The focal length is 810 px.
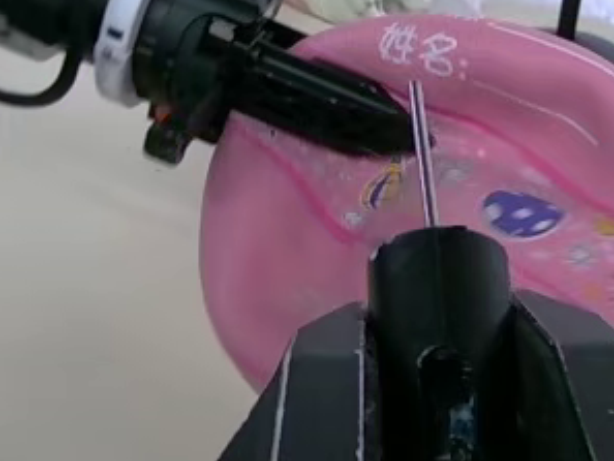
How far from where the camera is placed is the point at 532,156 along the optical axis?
261 millimetres

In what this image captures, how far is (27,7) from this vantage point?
0.961 feet

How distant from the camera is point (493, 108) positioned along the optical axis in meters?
0.270

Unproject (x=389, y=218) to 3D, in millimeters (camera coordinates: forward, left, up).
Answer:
(274, -28, 4)

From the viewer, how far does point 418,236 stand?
3.66 inches

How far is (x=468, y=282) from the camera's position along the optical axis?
0.288 feet

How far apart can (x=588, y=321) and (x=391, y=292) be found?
21 mm

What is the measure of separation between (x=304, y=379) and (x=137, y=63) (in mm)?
227

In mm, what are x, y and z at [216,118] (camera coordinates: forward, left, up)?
(292, 32, 39)

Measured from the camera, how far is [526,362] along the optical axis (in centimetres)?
8.4

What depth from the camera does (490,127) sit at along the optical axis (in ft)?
0.890

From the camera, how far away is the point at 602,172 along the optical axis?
0.245 meters

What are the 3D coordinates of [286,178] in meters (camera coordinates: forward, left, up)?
(0.288, 0.007, 0.018)

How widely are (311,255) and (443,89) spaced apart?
2.82 inches

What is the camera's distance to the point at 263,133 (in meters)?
0.293
